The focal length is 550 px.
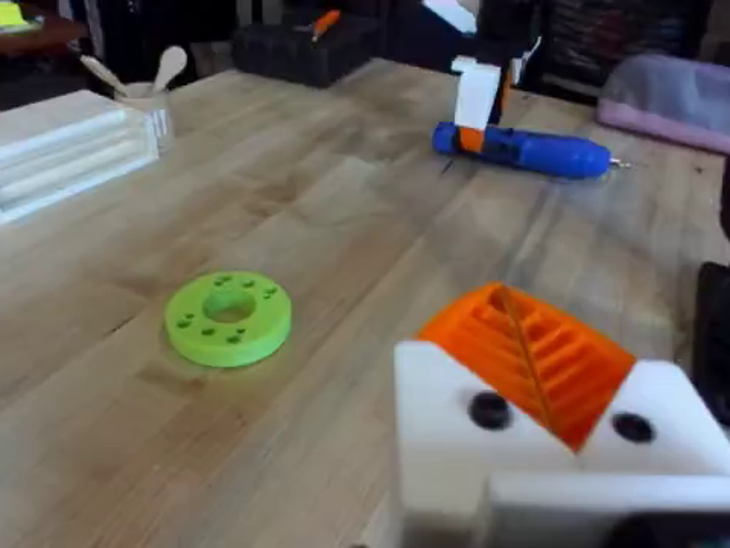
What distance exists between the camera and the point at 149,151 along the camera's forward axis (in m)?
0.62

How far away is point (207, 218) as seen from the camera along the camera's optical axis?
1.759 feet

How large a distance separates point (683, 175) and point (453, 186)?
303mm

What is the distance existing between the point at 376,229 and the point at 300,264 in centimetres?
9.4

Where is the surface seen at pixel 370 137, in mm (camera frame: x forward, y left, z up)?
(717, -7, 176)

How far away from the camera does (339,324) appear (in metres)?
0.43

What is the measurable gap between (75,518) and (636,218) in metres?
0.57

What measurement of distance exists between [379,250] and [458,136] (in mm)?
236

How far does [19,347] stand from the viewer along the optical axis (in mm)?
387

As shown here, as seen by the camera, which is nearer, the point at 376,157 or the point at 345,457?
the point at 345,457

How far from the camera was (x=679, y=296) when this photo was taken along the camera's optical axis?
48.9cm

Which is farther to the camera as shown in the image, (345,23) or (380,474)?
(345,23)

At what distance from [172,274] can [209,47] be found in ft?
6.54

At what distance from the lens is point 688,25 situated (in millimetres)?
1660

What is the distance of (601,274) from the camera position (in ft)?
1.66

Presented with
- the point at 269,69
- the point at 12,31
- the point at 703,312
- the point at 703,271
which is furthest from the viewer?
the point at 12,31

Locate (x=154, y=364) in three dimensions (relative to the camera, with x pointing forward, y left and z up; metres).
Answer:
(0.383, 0.146, -0.063)

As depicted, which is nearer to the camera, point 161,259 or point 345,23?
point 161,259

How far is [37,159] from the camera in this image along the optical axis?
53.4cm

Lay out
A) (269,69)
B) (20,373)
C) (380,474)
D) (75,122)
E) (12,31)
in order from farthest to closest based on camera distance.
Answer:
(12,31) > (269,69) > (75,122) > (20,373) > (380,474)

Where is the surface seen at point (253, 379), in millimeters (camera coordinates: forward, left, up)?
(378, 76, -72)

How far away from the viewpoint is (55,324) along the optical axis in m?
0.41

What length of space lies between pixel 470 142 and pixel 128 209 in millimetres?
383
